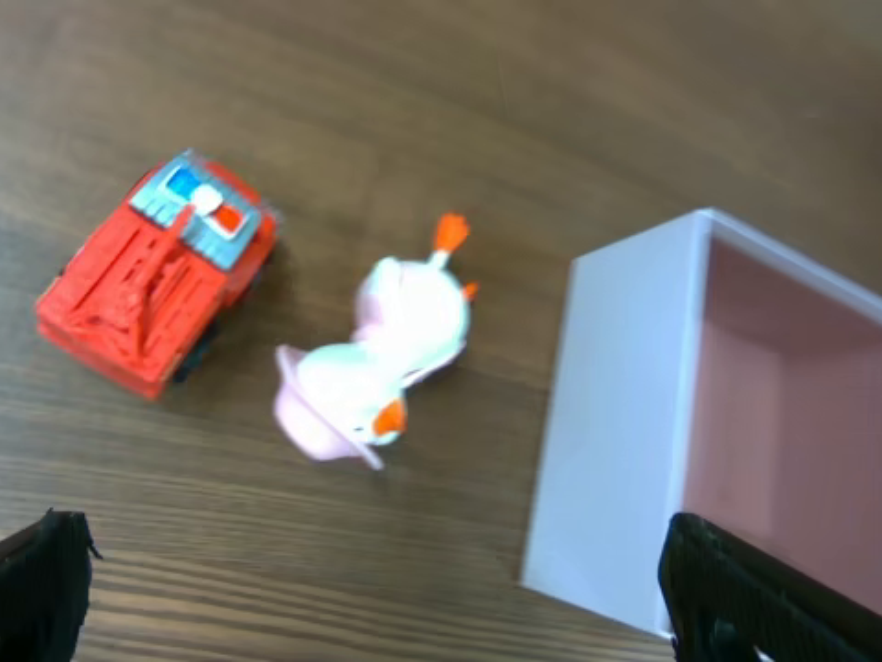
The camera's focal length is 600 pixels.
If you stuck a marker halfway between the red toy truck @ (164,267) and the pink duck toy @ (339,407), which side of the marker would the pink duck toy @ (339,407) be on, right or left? right
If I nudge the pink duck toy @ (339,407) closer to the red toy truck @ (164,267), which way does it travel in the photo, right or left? left
